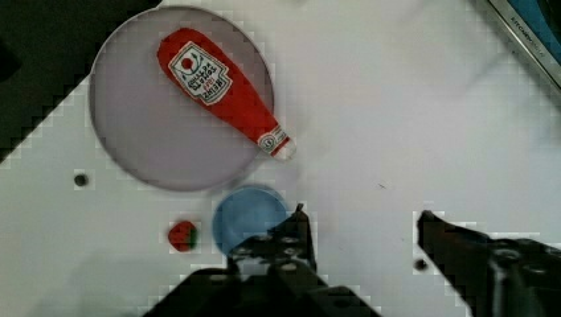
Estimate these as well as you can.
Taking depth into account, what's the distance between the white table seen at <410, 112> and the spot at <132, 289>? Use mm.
451 millimeters
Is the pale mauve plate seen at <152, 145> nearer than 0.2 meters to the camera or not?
no
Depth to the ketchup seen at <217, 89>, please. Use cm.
50 centimeters
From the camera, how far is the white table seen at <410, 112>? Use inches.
22 inches
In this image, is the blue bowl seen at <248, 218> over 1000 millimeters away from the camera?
no
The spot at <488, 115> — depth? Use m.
0.57 meters
